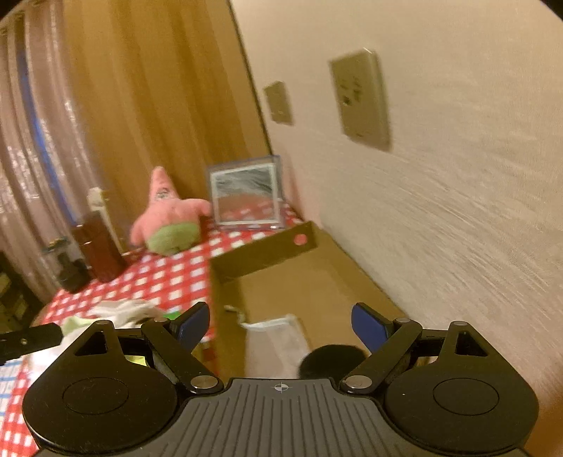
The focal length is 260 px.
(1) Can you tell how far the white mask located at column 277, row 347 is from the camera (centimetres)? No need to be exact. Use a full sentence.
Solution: Measured from the camera, the white mask located at column 277, row 347 is 34 centimetres away.
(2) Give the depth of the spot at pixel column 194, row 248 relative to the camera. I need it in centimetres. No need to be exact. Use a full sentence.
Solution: The depth of the spot at pixel column 194, row 248 is 68 centimetres.
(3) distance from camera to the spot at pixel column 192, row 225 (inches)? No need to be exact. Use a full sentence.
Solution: Measured from the camera, the spot at pixel column 192, row 225 is 26 inches away.
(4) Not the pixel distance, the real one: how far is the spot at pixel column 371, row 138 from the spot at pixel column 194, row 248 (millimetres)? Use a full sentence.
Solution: The estimated distance from the spot at pixel column 194, row 248 to the spot at pixel column 371, row 138 is 571 millimetres.
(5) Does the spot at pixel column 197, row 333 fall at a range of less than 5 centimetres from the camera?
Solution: No
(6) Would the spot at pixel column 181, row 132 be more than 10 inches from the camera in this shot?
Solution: Yes
